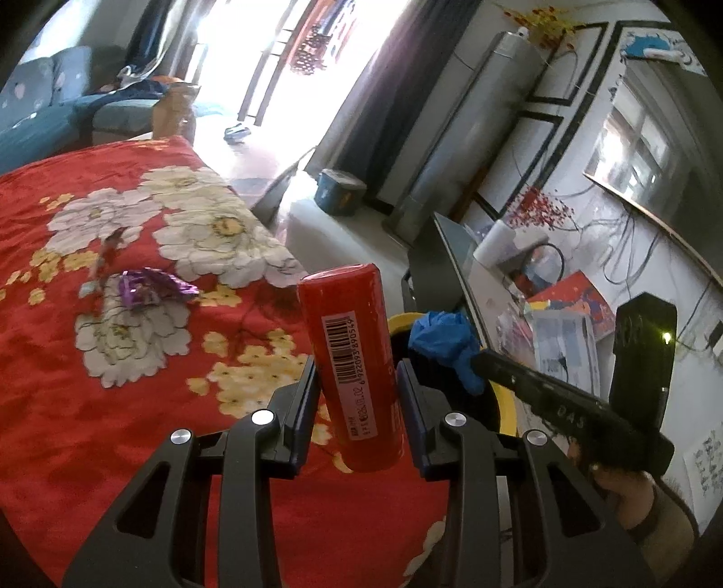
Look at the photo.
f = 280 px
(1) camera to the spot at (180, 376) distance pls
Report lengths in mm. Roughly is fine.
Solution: roughly 162 mm
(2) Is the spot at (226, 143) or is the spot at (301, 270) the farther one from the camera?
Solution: the spot at (226, 143)
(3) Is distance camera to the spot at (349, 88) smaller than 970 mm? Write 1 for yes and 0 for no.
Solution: 0
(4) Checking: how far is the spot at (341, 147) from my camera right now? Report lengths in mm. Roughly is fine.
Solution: roughly 1796 mm
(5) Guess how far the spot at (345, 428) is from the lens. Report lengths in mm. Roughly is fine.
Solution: roughly 104 mm
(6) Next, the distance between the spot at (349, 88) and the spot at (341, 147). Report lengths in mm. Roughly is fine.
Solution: roughly 457 mm
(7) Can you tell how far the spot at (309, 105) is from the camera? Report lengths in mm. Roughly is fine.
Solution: roughly 2150 mm
